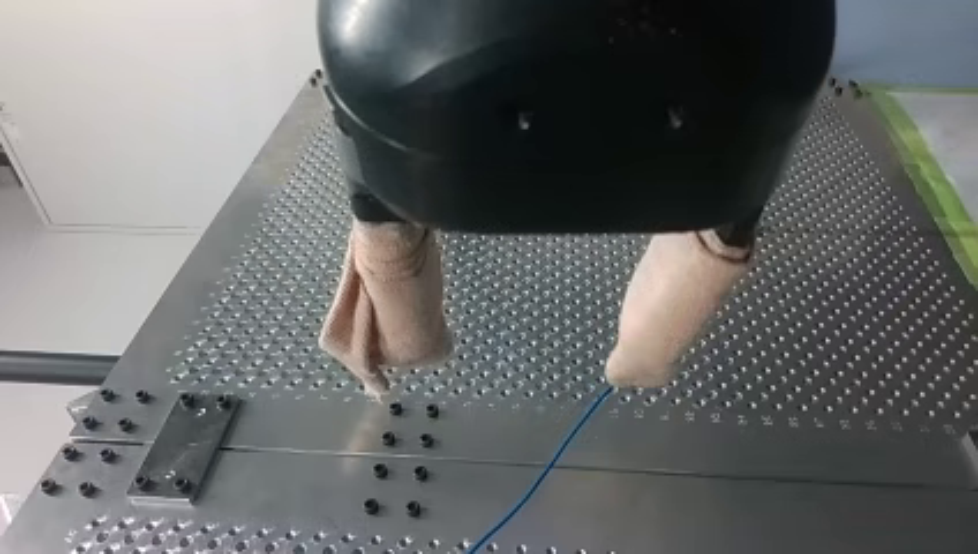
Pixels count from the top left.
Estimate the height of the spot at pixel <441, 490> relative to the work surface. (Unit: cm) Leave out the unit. 0.0
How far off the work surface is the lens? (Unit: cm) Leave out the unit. 44.6
